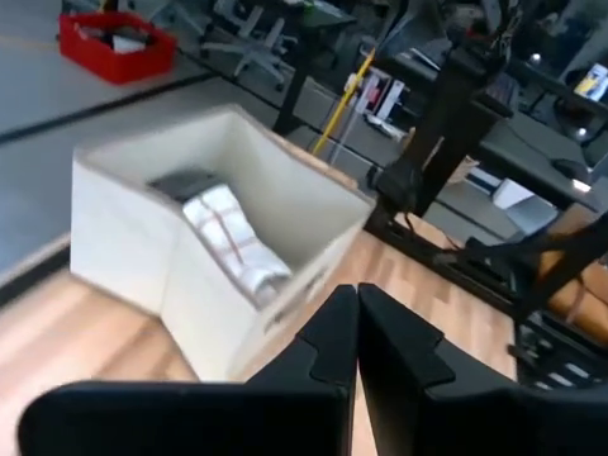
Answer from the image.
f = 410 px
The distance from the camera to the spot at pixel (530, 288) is 87 centimetres.
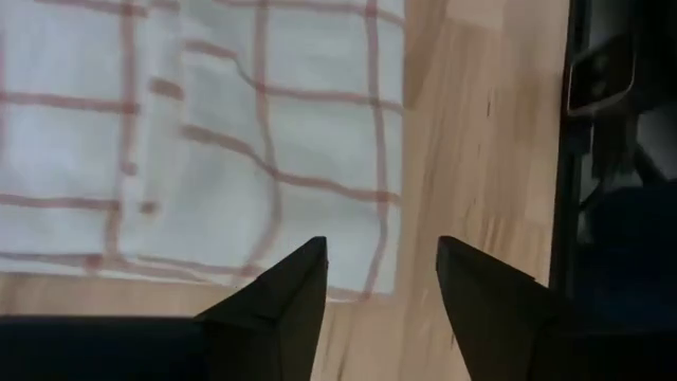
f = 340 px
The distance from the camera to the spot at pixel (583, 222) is 23 centimetres.
